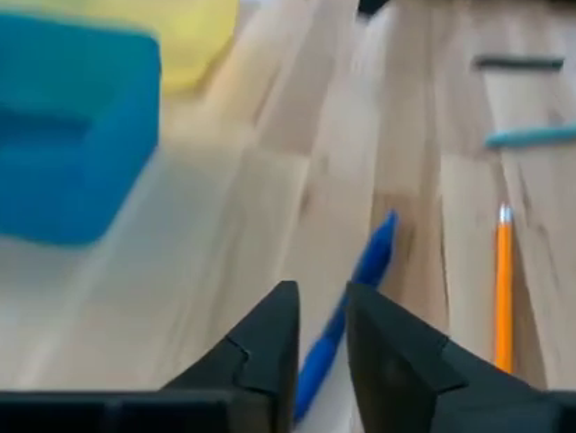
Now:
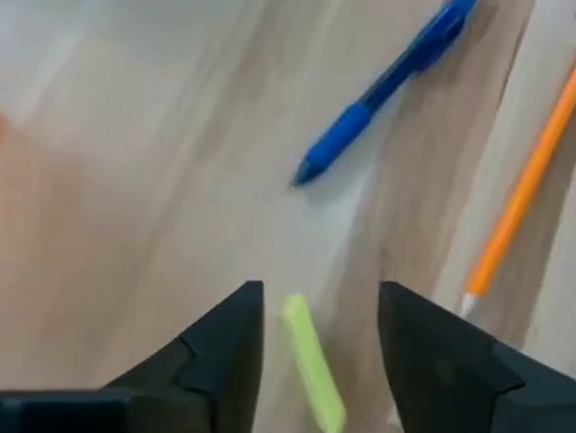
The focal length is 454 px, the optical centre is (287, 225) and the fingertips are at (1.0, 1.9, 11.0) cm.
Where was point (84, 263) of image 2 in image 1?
out of view
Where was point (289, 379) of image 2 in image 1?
out of view
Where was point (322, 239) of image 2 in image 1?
out of view
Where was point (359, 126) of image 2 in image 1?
[327, 358]
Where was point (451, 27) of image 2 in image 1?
[381, 254]
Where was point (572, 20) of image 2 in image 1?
[477, 223]
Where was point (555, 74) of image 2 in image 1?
[484, 265]
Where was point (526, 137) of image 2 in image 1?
[483, 326]
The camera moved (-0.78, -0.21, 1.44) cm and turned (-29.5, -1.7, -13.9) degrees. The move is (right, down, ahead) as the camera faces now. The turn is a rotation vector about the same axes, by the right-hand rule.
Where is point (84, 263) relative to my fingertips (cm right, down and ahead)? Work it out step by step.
Match in image 1: out of view, so can't triangulate
Depth by eye: about 17.2 cm
Right of the camera = (x - centre x) * depth / focal length = (84 - 287) * 17.2 / 454 = -7.7 cm
Down from the camera = (y - centre y) * depth / focal length = (263 - 225) * 17.2 / 454 = 1.4 cm
Offset = (right, down, depth) - fingertips = (-7.7, 1.4, 17.2) - (1.0, 1.9, 11.0) = (-8.7, -0.5, 6.2) cm
Between the fingers? no
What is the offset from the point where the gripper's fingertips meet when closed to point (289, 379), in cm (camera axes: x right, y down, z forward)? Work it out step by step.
Match in image 1: out of view, so can't triangulate
Depth by eye: about 17.5 cm
Right of the camera = (x - centre x) * depth / focal length = (289 - 287) * 17.5 / 454 = 0.1 cm
Down from the camera = (y - centre y) * depth / focal length = (379 - 225) * 17.5 / 454 = 5.9 cm
Offset = (right, down, depth) - fingertips = (0.1, 5.9, 17.5) - (1.0, 1.9, 11.0) = (-0.9, 4.0, 6.5) cm
Between the fingers? no
